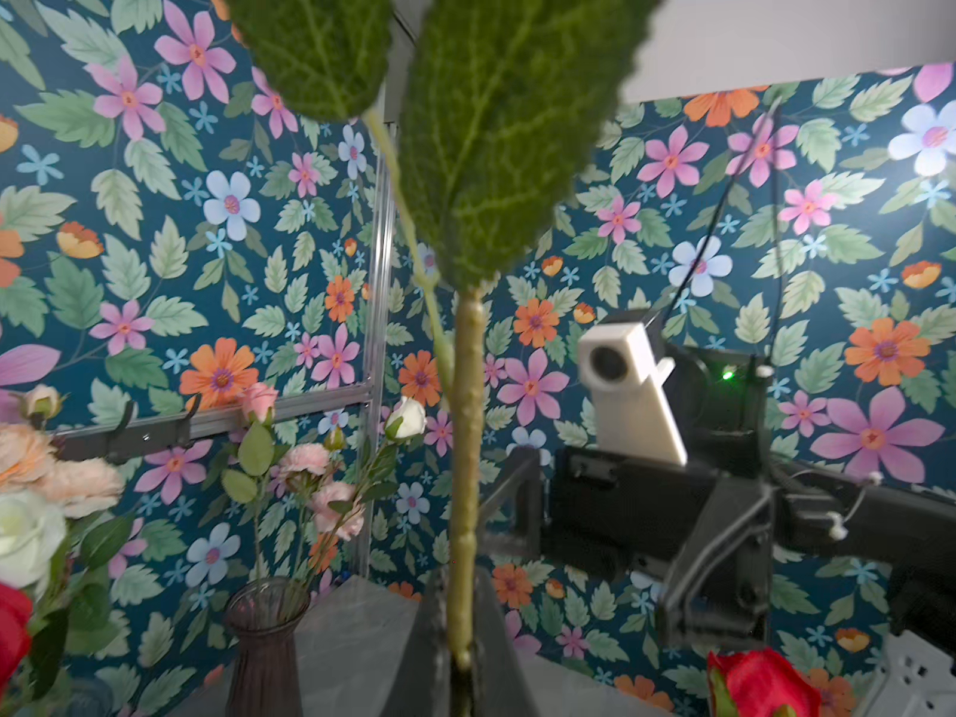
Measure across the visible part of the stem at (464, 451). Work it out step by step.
Actual size ≈ 5.8 cm
Edges: (460, 671), (467, 290)
Size in the image = √((467 - 460)² + (671 - 290)²) = 381 px
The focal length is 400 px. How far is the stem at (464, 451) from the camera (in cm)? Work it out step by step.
Distance = focal length × actual size / size in the image = 400 × 5.8 / 381 = 6.1 cm
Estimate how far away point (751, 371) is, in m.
0.27
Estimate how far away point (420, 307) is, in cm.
88.5
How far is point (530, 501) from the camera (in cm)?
25.5
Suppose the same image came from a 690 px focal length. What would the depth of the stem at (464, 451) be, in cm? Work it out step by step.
Distance = focal length × actual size / size in the image = 690 × 5.8 / 381 = 10.5 cm
